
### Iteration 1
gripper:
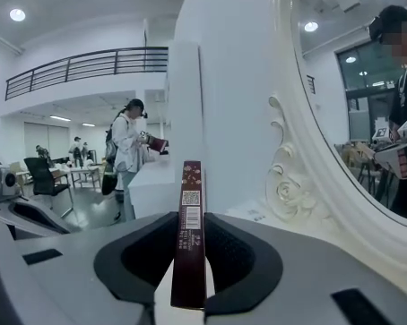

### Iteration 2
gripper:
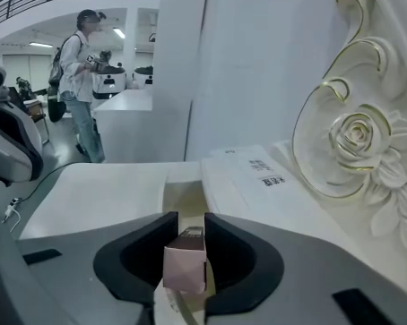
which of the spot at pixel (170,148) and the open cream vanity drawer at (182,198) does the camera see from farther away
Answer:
the spot at pixel (170,148)
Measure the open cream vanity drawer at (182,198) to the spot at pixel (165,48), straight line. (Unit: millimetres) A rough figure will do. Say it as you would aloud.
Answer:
seven hundred seventy-four millimetres
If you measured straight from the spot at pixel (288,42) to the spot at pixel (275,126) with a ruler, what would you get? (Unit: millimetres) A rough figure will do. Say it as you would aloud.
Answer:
one hundred sixty-two millimetres
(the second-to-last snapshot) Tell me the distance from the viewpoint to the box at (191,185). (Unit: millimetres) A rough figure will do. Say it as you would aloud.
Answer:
one hundred twenty-seven millimetres
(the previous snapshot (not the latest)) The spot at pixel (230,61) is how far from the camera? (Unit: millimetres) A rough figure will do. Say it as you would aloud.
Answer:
five hundred nineteen millimetres
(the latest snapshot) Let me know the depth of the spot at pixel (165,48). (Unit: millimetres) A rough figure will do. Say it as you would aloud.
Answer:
five hundred sixty-two millimetres
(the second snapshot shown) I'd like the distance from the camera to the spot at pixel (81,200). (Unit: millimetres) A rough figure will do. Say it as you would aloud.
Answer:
one hundred ninety-three millimetres
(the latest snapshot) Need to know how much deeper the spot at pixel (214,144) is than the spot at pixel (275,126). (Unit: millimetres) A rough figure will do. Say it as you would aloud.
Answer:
two hundred ninety millimetres
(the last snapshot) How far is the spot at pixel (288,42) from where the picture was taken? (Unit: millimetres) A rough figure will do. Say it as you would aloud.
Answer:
one hundred sixty-seven millimetres
